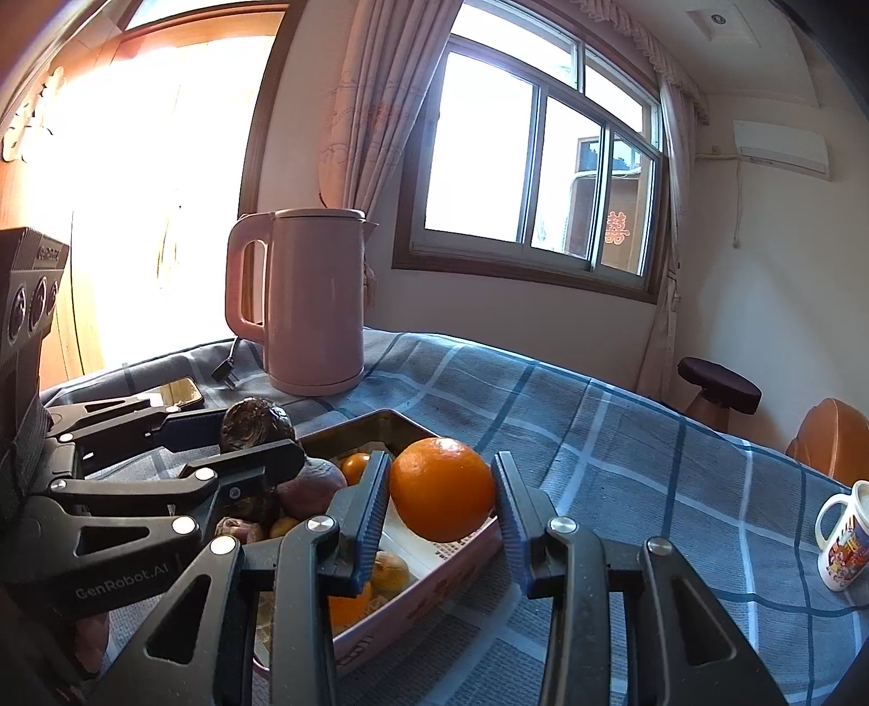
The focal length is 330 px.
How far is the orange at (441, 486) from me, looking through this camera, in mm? about 100mm
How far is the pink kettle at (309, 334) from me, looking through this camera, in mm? about 380mm
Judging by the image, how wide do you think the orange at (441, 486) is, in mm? about 34mm
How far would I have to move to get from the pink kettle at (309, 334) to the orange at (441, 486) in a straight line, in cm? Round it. about 33cm
